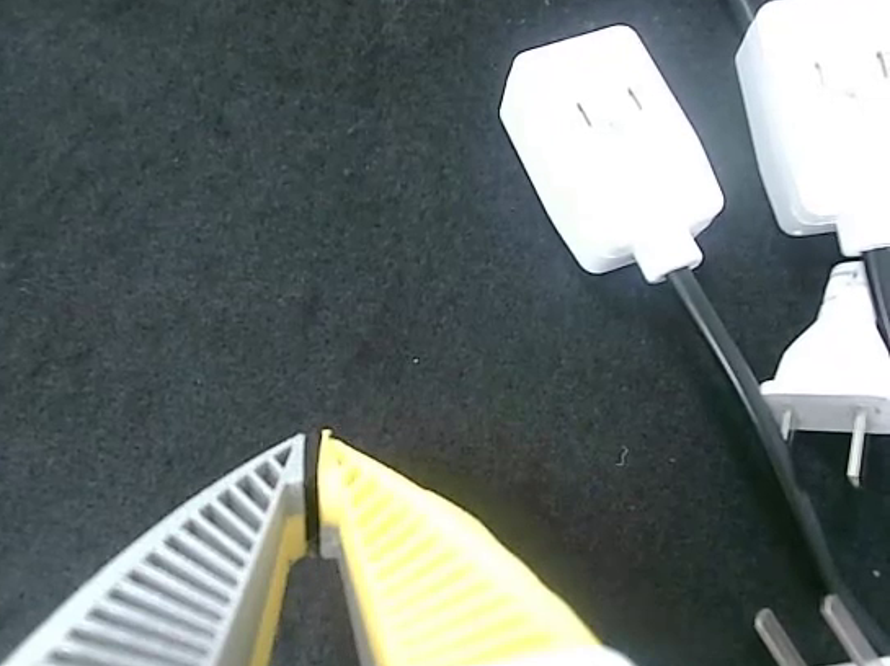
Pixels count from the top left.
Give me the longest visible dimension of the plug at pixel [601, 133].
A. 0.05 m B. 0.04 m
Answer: A. 0.05 m
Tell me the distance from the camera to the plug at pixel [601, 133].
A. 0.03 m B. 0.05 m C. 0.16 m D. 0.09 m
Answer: C. 0.16 m
